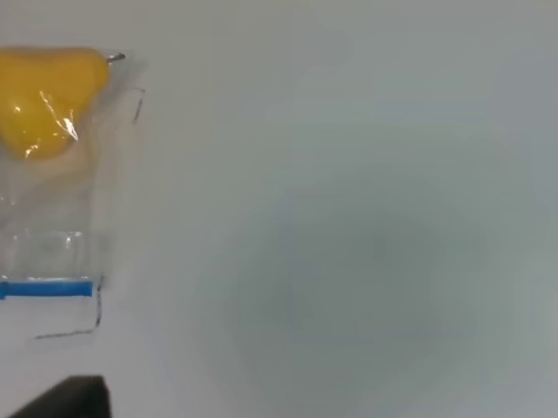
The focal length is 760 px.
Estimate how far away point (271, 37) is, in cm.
65.0
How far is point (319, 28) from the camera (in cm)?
65.4
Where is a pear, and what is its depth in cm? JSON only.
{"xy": [35, 91], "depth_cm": 51.1}
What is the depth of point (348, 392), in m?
0.421
